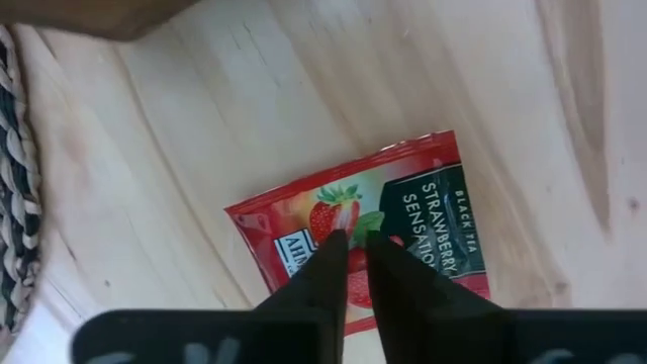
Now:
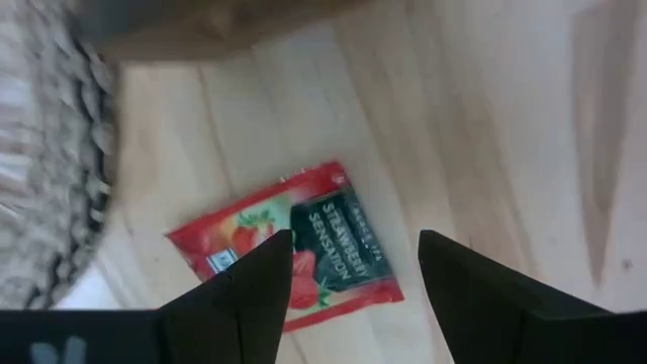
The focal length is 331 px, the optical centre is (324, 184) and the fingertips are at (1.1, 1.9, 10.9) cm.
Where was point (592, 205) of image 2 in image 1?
[584, 143]
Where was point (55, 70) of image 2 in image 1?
out of view
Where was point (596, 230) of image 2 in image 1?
[593, 170]
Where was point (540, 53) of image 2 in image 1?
out of view
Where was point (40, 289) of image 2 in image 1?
out of view
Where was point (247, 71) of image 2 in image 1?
[170, 49]
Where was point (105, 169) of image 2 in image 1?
[31, 186]
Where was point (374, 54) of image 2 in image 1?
[310, 8]
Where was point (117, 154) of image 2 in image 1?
[41, 167]
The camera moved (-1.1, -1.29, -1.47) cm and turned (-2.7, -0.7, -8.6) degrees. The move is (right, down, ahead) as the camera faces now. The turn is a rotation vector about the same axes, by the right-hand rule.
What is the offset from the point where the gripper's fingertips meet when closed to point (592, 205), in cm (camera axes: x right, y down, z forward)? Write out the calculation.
Same point in image 1: (584, 143)
Lens distortion: small
Without the rotation = (584, 143) rotated by (2.7, 0.7, 8.6) degrees = (596, 167)
Disparity in y = 167 - 205 = -38 px
Pixels from centre = 167 - 184 = -17 px
Depth = (focal length * move down - pixels from centre * move ahead) / disparity = (331 * (-1.29) - (-17) * (-1.47)) / (-38) = (-426.99 - 24.99) / (-38) = -451.98 / (-38) = 11.9 cm
Right of the camera ≈ 9.8 cm
Down from the camera ≈ 0.8 cm
From the fingertips = (right, down, depth) - fingertips = (9.8, 0.8, 11.9) - (1.1, 1.9, 10.9) = (8.7, -1.1, 1.0) cm
Would the fingertips close on that exact spot? no
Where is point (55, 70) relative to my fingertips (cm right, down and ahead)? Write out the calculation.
Same point in image 1: out of view, so can't triangulate
Depth by eye ≈ 10.6 cm
Right of the camera ≈ -8.8 cm
Down from the camera ≈ -3.7 cm
From the fingertips = (right, down, depth) - fingertips = (-8.8, -3.7, 10.6) - (1.1, 1.9, 10.9) = (-9.9, -5.6, -0.3) cm
Would the fingertips close on that exact spot? no
